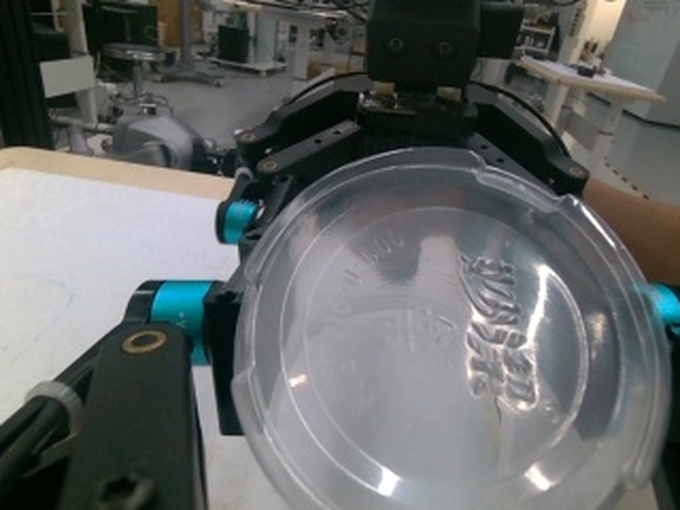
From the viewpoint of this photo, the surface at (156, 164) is 188 centimeters away.
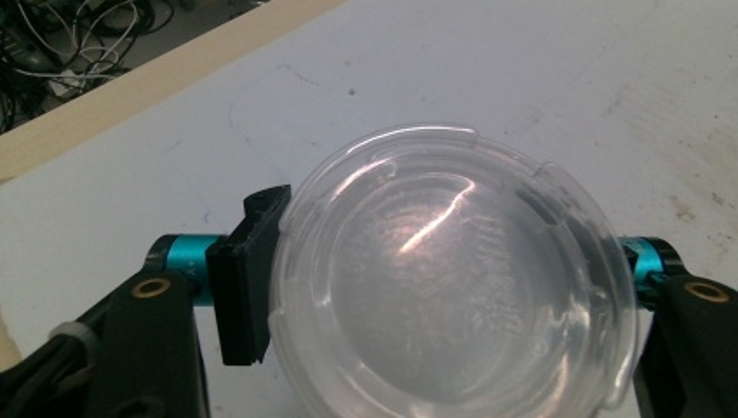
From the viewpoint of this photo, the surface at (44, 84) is 105 centimeters away.
